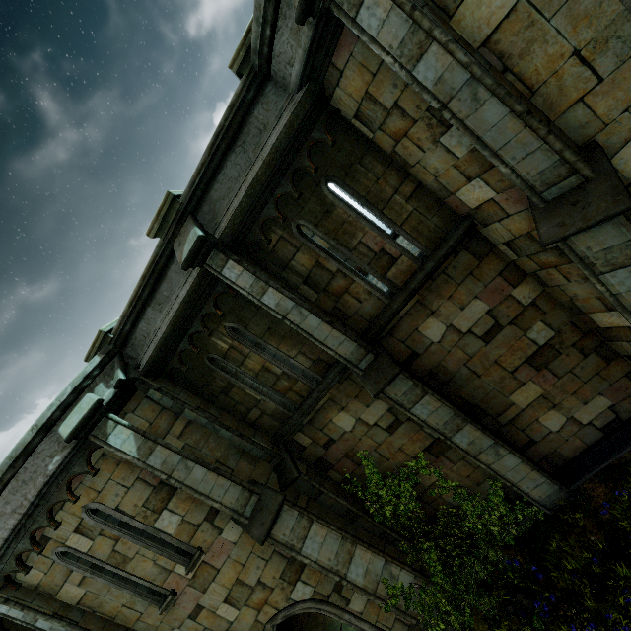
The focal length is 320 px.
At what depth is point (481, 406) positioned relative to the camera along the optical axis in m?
7.14

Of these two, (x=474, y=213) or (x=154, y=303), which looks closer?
(x=474, y=213)

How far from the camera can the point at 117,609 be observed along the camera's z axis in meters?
6.82

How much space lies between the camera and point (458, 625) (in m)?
6.98

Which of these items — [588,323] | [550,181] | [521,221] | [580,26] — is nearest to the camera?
[580,26]

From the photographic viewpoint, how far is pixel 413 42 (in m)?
3.69

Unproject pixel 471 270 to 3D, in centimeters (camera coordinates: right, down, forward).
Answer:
(309, -89, 625)

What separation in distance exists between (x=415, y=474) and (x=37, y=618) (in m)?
8.55

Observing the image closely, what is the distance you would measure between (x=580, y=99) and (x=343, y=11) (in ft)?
9.73

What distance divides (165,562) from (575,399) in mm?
9498

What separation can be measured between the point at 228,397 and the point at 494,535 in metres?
7.38

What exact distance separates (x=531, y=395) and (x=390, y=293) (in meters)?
3.84

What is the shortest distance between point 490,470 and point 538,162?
247 inches

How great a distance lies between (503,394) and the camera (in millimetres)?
6992

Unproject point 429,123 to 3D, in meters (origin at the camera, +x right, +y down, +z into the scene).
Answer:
(1.69, -2.84, 4.68)

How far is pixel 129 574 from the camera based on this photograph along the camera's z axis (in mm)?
6613

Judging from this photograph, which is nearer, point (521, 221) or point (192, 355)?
point (521, 221)

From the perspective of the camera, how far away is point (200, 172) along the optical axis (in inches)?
222

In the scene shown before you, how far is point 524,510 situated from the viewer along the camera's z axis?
24.3 feet

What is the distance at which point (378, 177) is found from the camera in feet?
19.0

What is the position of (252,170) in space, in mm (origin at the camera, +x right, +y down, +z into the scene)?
(-1122, -2607, 5656)

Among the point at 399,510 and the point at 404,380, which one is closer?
the point at 404,380

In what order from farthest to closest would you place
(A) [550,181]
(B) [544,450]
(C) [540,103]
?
(B) [544,450] > (A) [550,181] > (C) [540,103]
